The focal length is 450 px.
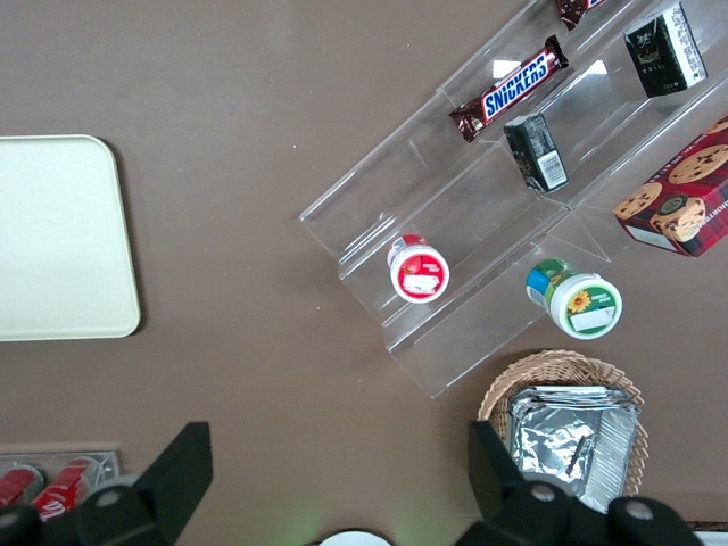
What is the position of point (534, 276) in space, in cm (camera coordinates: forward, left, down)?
(42.3, -15.3, 0.7)

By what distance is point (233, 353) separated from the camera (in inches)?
23.85

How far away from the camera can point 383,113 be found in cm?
53.1

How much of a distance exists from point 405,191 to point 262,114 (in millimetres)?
191

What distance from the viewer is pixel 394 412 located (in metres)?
0.634

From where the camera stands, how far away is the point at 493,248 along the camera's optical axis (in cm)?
57.3

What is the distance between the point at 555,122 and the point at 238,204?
1.284ft

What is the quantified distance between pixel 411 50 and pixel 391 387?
427 millimetres

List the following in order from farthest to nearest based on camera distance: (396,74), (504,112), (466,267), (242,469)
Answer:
1. (242,469)
2. (466,267)
3. (396,74)
4. (504,112)

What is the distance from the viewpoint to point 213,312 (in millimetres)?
590

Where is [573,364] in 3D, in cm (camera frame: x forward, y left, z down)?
(60.2, -26.9, 12.6)

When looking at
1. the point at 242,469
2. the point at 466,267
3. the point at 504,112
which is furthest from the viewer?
the point at 242,469

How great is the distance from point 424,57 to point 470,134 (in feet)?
0.395

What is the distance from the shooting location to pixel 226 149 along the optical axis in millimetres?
535

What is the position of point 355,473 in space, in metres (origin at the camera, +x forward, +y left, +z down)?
(0.659, 0.023, 0.298)

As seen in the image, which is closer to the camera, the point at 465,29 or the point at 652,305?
the point at 465,29

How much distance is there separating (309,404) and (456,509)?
27.8 centimetres

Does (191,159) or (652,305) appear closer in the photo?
(191,159)

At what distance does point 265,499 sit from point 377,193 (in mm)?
474

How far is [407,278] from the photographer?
385 mm

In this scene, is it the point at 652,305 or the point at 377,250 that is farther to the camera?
the point at 652,305

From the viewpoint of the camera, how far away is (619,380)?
0.591 m

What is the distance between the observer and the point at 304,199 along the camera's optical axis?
555mm
